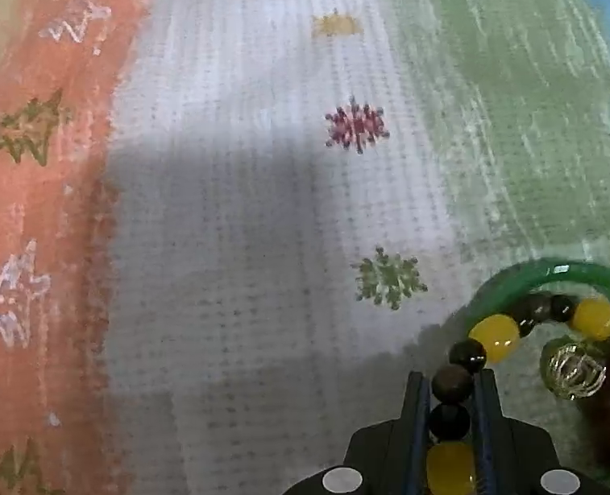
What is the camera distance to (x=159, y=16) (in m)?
0.21

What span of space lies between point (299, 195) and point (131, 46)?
11.4 centimetres

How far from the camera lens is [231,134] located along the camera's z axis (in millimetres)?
173

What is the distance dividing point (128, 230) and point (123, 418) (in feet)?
0.20

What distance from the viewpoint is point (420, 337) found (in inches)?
5.41

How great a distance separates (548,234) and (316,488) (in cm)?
11.7

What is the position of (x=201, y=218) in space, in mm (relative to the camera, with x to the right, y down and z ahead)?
(-34, -9, 159)

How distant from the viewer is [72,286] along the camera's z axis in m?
0.15

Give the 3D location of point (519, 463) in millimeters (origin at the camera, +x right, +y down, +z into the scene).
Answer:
(36, 39, 76)

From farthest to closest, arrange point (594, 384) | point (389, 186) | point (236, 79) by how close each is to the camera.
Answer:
point (236, 79), point (389, 186), point (594, 384)

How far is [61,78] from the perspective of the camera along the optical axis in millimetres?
195

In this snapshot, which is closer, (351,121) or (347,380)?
(347,380)

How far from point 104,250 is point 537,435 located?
0.451 ft

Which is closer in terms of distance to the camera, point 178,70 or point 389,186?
point 389,186

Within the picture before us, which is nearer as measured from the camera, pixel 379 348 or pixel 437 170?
pixel 379 348

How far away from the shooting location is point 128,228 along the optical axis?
0.16 metres

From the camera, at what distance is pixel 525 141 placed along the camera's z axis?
0.17m

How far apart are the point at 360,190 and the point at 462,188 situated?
34 millimetres

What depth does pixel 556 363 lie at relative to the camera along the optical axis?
0.13 m

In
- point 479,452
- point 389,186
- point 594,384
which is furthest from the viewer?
point 389,186

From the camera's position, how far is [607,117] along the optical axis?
172 millimetres

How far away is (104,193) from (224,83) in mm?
62

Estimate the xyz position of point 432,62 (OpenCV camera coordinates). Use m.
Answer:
(0.048, -0.076, 0.187)
